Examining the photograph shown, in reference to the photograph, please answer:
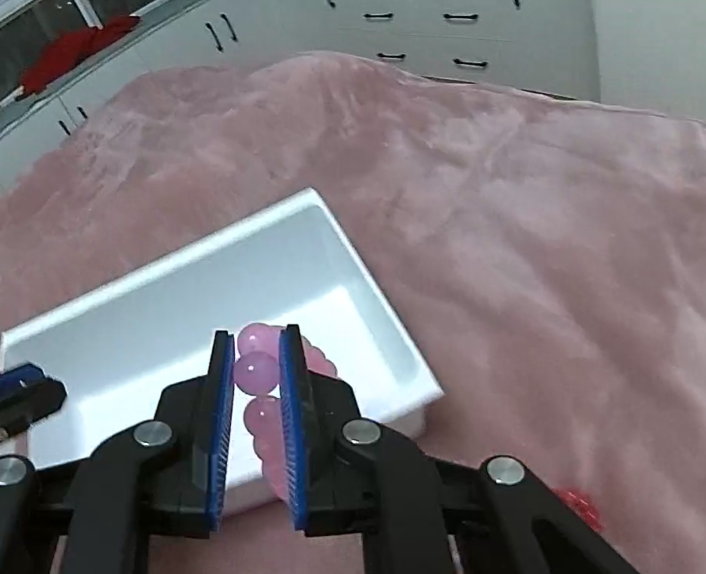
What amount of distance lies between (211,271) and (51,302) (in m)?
0.26

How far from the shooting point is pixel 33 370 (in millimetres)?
185

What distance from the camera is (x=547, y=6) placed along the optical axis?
3.573 ft

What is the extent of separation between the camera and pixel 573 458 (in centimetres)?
25.9

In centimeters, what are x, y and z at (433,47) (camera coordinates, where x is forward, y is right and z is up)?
(149.6, 31.8, 82.9)

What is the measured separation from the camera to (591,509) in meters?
0.24

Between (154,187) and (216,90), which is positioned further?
(216,90)

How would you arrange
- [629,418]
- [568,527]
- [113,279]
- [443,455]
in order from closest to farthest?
[568,527], [629,418], [443,455], [113,279]

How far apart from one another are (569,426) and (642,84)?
34.30 inches

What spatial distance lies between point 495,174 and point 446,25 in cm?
122.4

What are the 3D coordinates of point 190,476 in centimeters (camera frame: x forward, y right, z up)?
(6.9, -2.5, -3.2)

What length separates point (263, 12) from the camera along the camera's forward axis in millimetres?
1728

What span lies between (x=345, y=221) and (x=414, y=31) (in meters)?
1.36

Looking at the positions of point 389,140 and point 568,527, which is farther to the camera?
point 389,140

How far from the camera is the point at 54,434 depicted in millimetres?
330

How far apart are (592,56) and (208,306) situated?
1.30 m

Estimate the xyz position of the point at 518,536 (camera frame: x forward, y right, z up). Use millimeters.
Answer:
(58, 25, -36)

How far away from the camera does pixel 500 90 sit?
21.47 inches

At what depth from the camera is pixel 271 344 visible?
0.406 feet

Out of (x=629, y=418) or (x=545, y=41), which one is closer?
(x=629, y=418)

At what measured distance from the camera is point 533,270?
1.154ft

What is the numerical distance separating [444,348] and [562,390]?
95 millimetres

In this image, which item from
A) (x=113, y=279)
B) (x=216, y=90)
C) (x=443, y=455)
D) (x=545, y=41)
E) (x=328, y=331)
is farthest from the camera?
(x=545, y=41)
